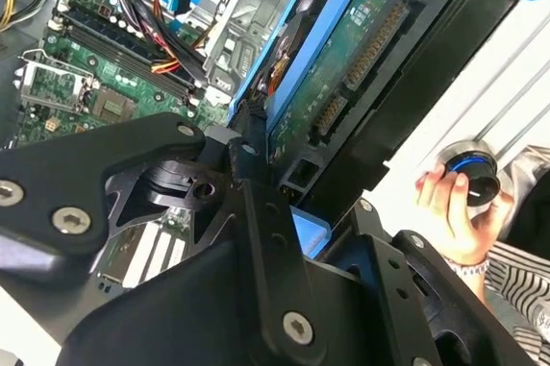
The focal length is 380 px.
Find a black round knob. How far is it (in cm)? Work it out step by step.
Position in the image: (478, 164)
Edges: (461, 153), (493, 198)
Apparent size = √((493 - 461)² + (198 - 153)²) = 55 px
Real size ≈ 6.1 cm
Distance = focal length × real size / apparent size = 380 × 6.1 / 55 = 42.1 cm
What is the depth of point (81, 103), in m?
0.41
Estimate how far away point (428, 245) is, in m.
0.12
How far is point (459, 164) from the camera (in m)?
0.43
